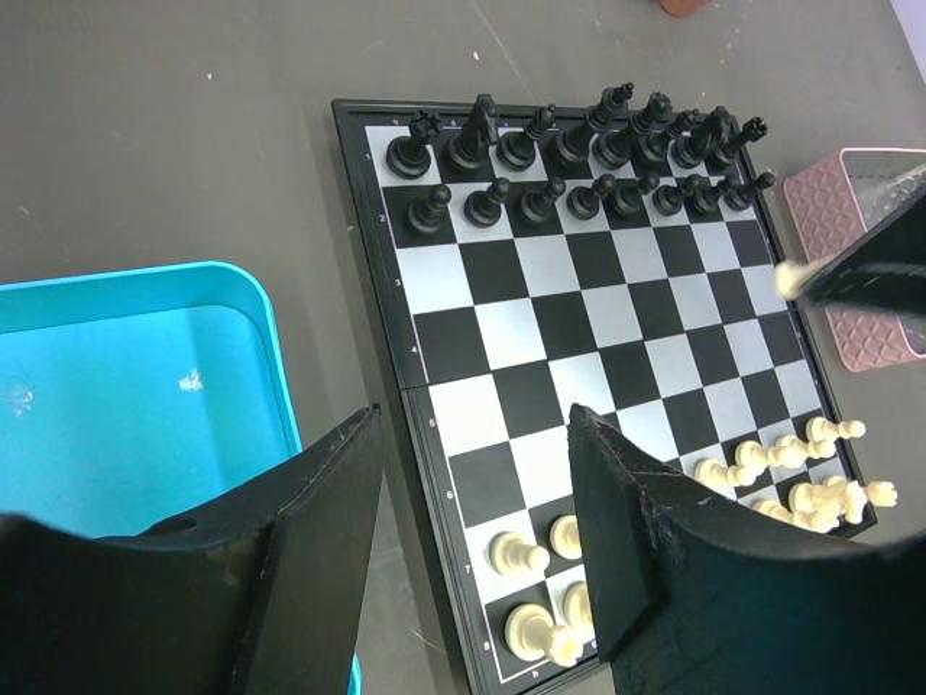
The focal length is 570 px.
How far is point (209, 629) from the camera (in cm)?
5.7
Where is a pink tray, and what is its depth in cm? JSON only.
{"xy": [837, 199], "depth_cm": 42.5}
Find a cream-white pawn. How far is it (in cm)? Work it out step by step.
Location: (531, 636)
Edge pixels: (509, 617), (573, 664)
Size in pixels = √((573 - 509)² + (664 - 617)²) = 79 px
Actual size ≈ 3.7 cm
Depth = focal length × actual size / size in pixels = 570 × 3.7 / 79 = 26.7 cm
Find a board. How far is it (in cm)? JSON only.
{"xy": [647, 319], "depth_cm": 34.7}
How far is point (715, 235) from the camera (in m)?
0.392
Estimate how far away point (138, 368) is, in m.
0.245
